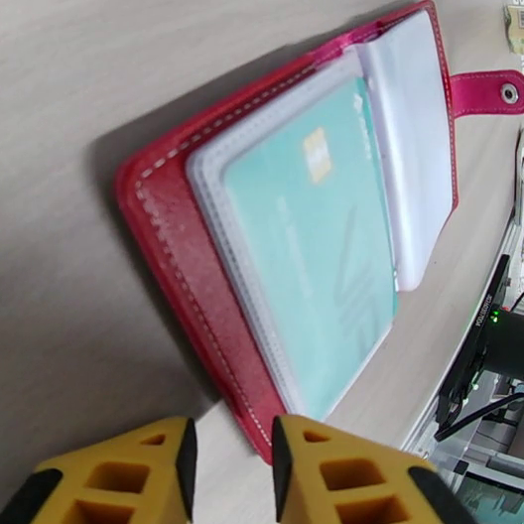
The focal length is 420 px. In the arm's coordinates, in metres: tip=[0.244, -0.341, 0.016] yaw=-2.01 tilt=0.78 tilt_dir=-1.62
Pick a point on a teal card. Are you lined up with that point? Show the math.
Teal card: at (316, 240)
Where the gripper would land if lowered straight down: (204, 429)
Gap right in the image ≈ 0.024 m
Gap up in the image ≈ 0.045 m
Image right, in the arm's axes = (cos(yaw), sin(yaw)) = (cos(-2.01), sin(-2.01)) = (-0.425, -0.905)
Image up, in the arm's axes = (-sin(yaw), cos(yaw)) = (0.905, -0.425)
Move = gap right · image right + gap up · image up = 0.024 · (-0.425, -0.905) + 0.045 · (0.905, -0.425) = (0.031, -0.041) m
New position = tip + move = (0.244, -0.341) + (0.031, -0.041) = (0.275, -0.382) m
Length of the move = √(0.031² + (-0.041)²) = 0.051 m
Lined up (within 0.02 m)? 0.051 ≥ 0.02, so no
